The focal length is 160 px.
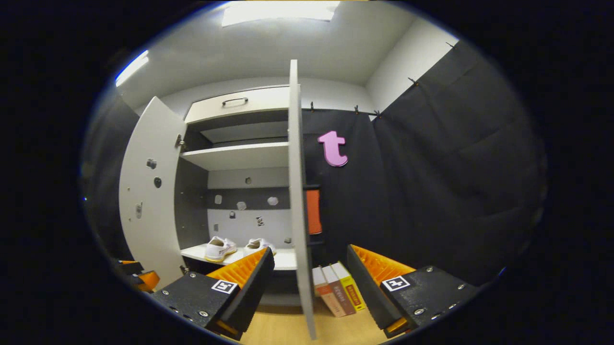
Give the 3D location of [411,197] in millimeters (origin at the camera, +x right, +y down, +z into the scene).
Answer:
(643, 147, 793)

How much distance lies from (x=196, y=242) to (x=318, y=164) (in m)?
0.90

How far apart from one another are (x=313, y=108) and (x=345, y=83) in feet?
4.86

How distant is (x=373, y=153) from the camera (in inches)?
42.18

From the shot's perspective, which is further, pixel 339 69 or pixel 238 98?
pixel 339 69

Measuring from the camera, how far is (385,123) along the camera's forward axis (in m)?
1.10

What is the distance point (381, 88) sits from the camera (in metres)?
1.70

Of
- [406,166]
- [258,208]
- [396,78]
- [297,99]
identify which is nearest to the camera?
[297,99]

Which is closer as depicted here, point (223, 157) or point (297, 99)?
point (297, 99)

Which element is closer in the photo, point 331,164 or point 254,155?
point 254,155

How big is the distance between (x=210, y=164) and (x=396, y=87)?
211.7 cm

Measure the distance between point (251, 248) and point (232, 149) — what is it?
38.3cm

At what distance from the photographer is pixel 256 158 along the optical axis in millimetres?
610

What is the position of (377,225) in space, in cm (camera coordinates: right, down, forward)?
(46.2, 37.2, 90.3)

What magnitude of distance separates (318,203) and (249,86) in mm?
2104

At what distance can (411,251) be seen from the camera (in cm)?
68.4

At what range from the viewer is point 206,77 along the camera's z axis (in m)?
1.54

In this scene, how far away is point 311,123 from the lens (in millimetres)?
1138

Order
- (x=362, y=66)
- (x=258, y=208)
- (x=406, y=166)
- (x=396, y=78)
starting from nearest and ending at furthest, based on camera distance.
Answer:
(x=258, y=208) → (x=406, y=166) → (x=396, y=78) → (x=362, y=66)

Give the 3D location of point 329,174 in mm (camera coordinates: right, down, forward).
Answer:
(146, -12, 1019)

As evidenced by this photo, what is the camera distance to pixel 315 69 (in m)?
1.83

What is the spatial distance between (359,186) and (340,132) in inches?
19.31

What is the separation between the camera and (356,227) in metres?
0.91
